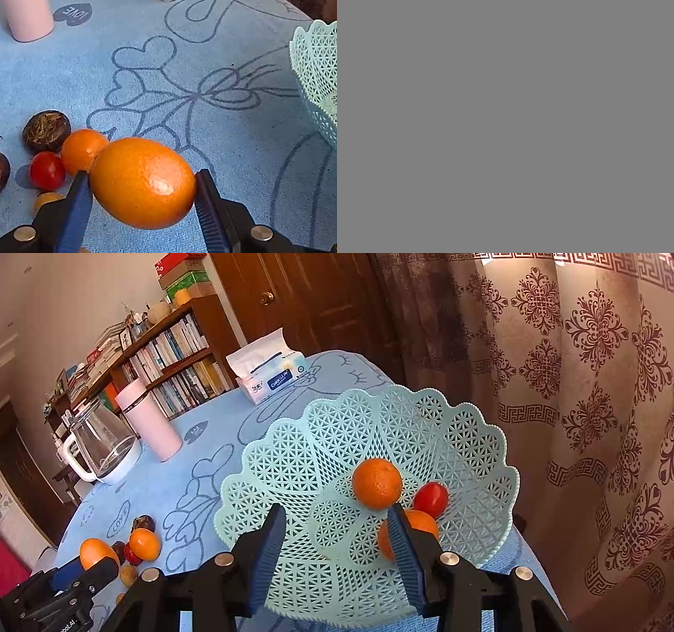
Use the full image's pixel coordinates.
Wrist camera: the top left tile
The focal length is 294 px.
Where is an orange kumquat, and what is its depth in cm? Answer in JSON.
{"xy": [143, 184], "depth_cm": 10.1}
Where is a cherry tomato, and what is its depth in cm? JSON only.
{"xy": [47, 170], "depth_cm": 19.6}
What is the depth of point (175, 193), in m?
0.103
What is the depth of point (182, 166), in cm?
11.0
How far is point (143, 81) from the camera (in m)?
0.292
